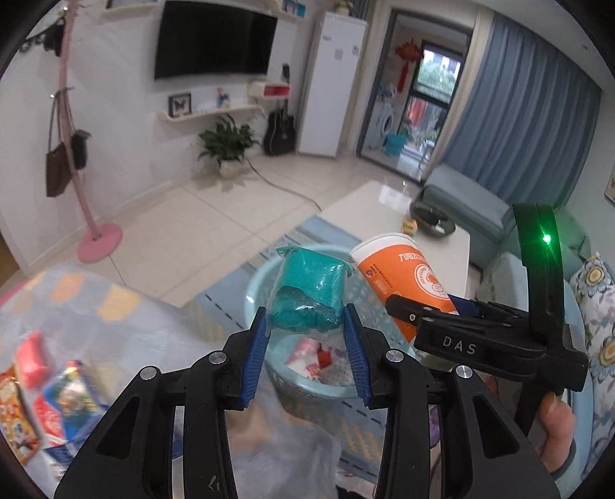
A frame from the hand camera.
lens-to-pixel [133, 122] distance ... 1.05 metres
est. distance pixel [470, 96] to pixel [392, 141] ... 1.79 metres
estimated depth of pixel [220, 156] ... 1.66 metres
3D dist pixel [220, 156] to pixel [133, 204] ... 0.78 metres
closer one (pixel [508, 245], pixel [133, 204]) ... pixel [508, 245]
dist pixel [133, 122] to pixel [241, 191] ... 1.00 metres
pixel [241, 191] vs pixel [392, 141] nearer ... pixel [241, 191]
